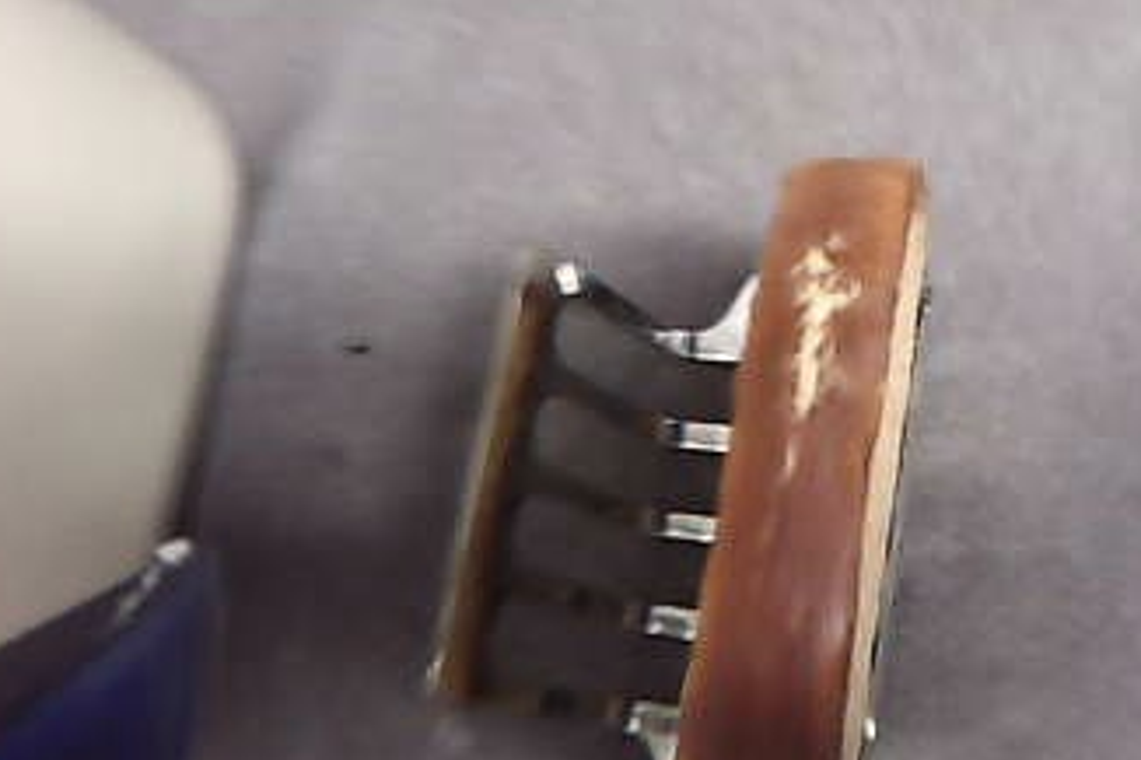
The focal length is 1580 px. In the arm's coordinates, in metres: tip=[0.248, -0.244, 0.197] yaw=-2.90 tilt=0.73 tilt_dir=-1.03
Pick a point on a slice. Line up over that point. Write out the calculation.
Slice: at (803, 555)
Going straight down, the gripper lands at: (1023, 717)
Offset right in the image ≈ -0.009 m
Offset up in the image ≈ 0.012 m
Image right, in the arm's axes = (cos(yaw), sin(yaw)) = (cos(-2.90), sin(-2.90)) = (-0.971, -0.239)
Image up, in the arm's axes = (-sin(yaw), cos(yaw)) = (0.239, -0.971)
Move = offset right * image right + offset up * image up = -0.009 * (-0.971, -0.239) + 0.012 * (0.239, -0.971) = (0.012, -0.010) m
Target = tip + move = (0.248, -0.244) + (0.012, -0.010) = (0.260, -0.254) m
Distance to move = sqrt(0.012^2 + (-0.010)^2) = 0.016 m
Lined up to begin with (within 0.02 m)? 0.016 < 0.02, so yes
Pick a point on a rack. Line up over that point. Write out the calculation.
Rack: at (565, 516)
Going straight down, the gripper lands at: (1023, 717)
Offset right in the image ≈ -0.092 m
Offset up in the image ≈ 0.043 m
Image right, in the arm's axes = (cos(yaw), sin(yaw)) = (cos(-2.90), sin(-2.90)) = (-0.971, -0.239)
Image up, in the arm's axes = (-sin(yaw), cos(yaw)) = (0.239, -0.971)
Move = offset right * image right + offset up * image up = -0.092 * (-0.971, -0.239) + 0.043 * (0.239, -0.971) = (0.100, -0.020) m
Target = tip + move = (0.248, -0.244) + (0.100, -0.020) = (0.348, -0.264) m
Distance to move = sqrt(0.100^2 + (-0.020)^2) = 0.102 m
Lined up to begin with (within 0.02 m)? 0.102 >= 0.02, so no
